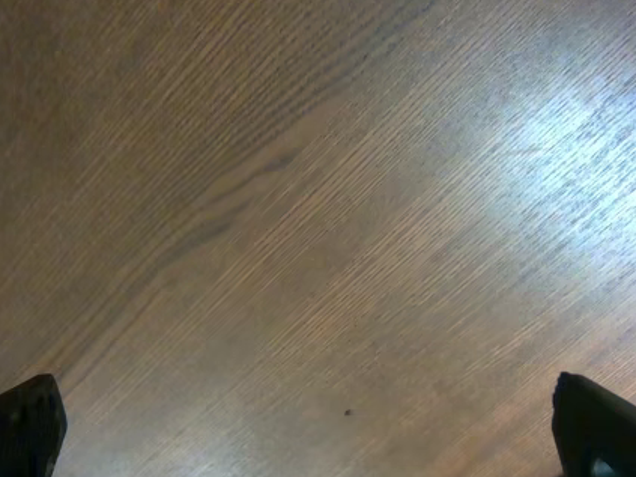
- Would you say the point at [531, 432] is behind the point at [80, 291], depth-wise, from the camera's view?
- Yes.
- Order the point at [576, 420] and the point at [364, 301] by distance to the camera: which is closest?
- The point at [576, 420].
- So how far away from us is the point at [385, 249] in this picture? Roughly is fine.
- ~28 cm.
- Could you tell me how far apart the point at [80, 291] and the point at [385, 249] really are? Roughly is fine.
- ~17 cm.
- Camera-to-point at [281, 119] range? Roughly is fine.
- ~24 cm.
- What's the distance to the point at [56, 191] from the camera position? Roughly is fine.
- ~24 cm.
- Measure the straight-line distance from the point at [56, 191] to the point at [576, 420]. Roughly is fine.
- ~25 cm.
